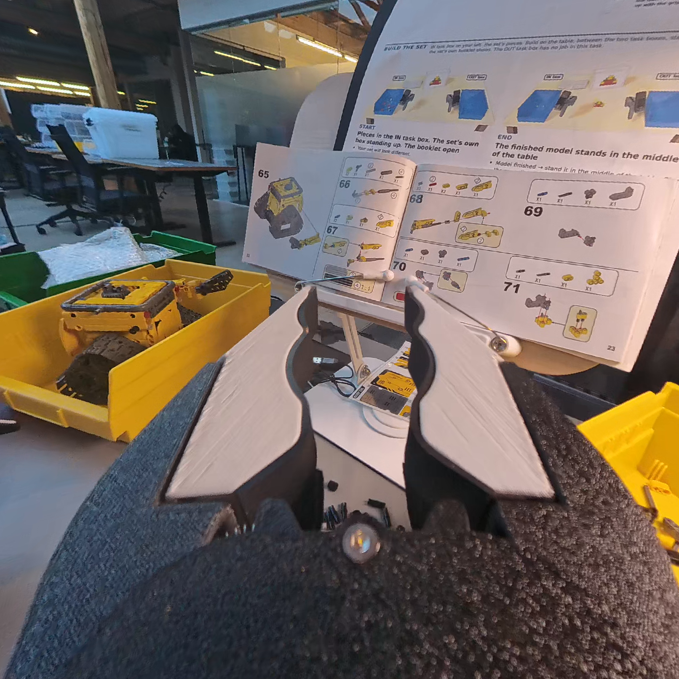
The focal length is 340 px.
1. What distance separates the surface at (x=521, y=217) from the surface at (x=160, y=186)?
I get 5438 millimetres.
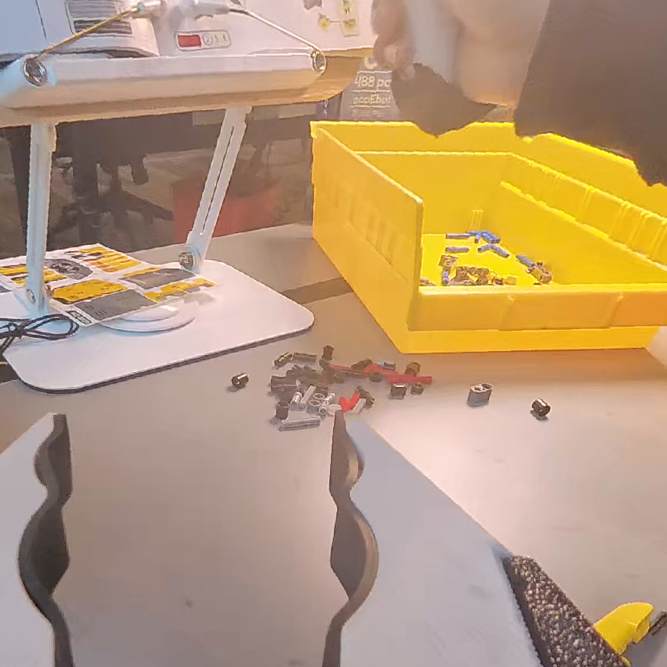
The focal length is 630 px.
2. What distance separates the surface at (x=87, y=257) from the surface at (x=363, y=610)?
I get 564 millimetres.
